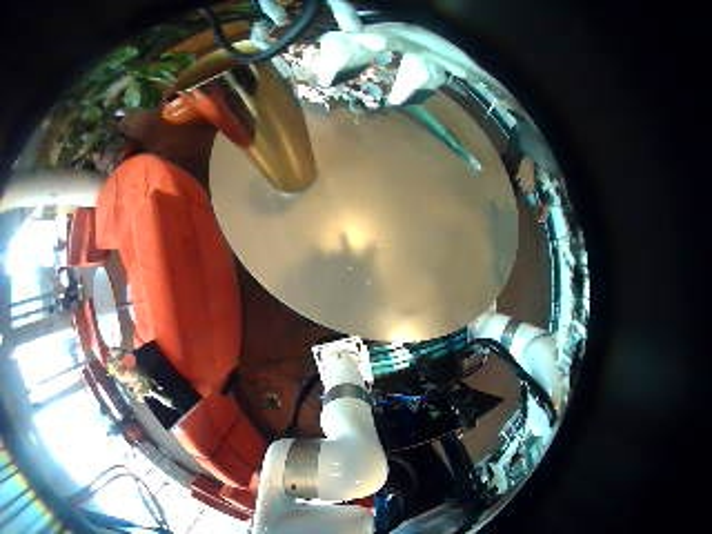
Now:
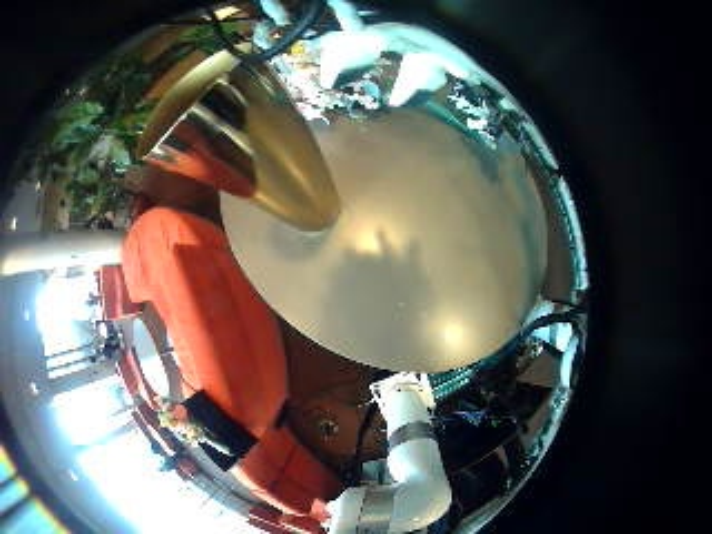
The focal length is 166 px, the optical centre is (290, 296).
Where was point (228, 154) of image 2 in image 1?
[237, 110]
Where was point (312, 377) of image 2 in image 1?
[263, 346]
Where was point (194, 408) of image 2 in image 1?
[144, 357]
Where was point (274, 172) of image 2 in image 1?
[269, 134]
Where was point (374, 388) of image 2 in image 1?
[317, 350]
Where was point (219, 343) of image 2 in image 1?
[178, 294]
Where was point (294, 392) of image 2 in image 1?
[244, 360]
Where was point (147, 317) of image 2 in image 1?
[111, 266]
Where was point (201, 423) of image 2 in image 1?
[148, 374]
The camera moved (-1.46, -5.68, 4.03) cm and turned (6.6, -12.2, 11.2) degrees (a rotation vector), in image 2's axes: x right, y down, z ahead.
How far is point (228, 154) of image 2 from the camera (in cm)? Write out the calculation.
Same point in image 1: (237, 110)
Lens distortion: too large to triangulate
Depth by eye: about 8.4 cm
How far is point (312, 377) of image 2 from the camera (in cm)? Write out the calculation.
Same point in image 1: (263, 346)
Lens distortion: small
Corrected for the turn = (263, 346) rotated by (-6.6, 12.2, -11.2) degrees = (311, 368)
Disparity in y = 368 - 377 = -9 px, too small to triangulate
Depth by eye: about 105.9 cm
